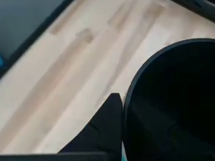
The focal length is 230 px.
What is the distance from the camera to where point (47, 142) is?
420 mm

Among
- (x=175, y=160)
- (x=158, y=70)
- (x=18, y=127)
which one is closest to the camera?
(x=175, y=160)

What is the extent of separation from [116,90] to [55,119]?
0.128m

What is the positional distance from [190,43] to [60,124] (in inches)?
14.20

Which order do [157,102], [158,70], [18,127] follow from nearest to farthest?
[158,70] → [157,102] → [18,127]

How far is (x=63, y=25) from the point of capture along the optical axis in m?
0.512

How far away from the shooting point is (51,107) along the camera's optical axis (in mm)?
443

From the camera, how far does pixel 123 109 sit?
0.300 ft

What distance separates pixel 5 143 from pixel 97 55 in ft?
0.785

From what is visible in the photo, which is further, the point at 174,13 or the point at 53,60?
the point at 174,13

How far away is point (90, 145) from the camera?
63 millimetres

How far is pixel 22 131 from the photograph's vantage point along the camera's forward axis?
424mm

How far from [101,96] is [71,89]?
0.202 ft

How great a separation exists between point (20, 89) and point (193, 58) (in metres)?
0.395

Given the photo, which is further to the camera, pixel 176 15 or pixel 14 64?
pixel 176 15

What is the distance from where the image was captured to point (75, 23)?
0.517 meters

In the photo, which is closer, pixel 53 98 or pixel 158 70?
pixel 158 70

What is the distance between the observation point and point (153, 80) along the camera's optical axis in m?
0.126

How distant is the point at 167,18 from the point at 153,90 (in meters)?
0.448

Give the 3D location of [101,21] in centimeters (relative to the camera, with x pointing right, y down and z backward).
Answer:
(-1.3, -13.4, -52.3)

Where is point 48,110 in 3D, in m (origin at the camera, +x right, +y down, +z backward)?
(-0.110, 0.055, -0.441)

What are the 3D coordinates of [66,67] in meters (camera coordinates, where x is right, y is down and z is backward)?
(-0.083, -0.026, -0.474)

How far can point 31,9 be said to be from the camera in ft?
5.005
